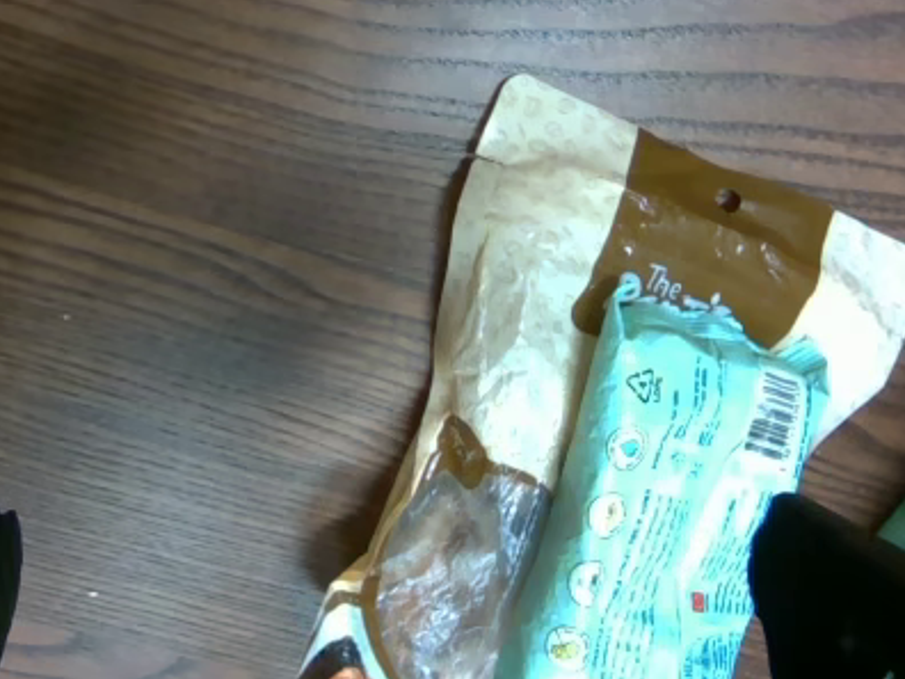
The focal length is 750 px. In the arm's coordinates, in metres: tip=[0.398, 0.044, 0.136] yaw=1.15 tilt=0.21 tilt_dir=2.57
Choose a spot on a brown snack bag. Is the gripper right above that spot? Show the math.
Brown snack bag: at (597, 211)
Going straight down, the gripper lands at: (344, 265)
Offset right in the image: about 0.073 m
Offset up in the image: about 0.021 m
Image right, in the arm's axes = (cos(yaw), sin(yaw)) = (cos(1.15), sin(1.15)) = (0.408, 0.913)
Image up, in the arm's axes = (-sin(yaw), cos(yaw)) = (-0.913, 0.408)
Move = offset right * image right + offset up * image up = 0.073 * (0.408, 0.913) + 0.021 * (-0.913, 0.408) = (0.011, 0.075) m
New position = tip + move = (0.398, 0.044) + (0.011, 0.075) = (0.409, 0.119) m
Length of the move = sqrt(0.011^2 + 0.075^2) = 0.076 m
Lined up (within 0.02 m)? 0.076 >= 0.02, so no
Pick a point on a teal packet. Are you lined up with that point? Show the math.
Teal packet: at (705, 405)
Going straight down, the gripper lands at: (344, 265)
Offset right in the image: about 0.100 m
Offset up in the image: about -0.030 m
Image right, in the arm's axes = (cos(yaw), sin(yaw)) = (cos(1.15), sin(1.15)) = (0.408, 0.913)
Image up, in the arm's axes = (-sin(yaw), cos(yaw)) = (-0.913, 0.408)
Move = offset right * image right + offset up * image up = 0.100 * (0.408, 0.913) + (-0.030) * (-0.913, 0.408) = (0.068, 0.079) m
New position = tip + move = (0.398, 0.044) + (0.068, 0.079) = (0.466, 0.123) m
Length of the move = sqrt(0.068^2 + 0.079^2) = 0.104 m
Lined up (within 0.02 m)? 0.104 >= 0.02, so no
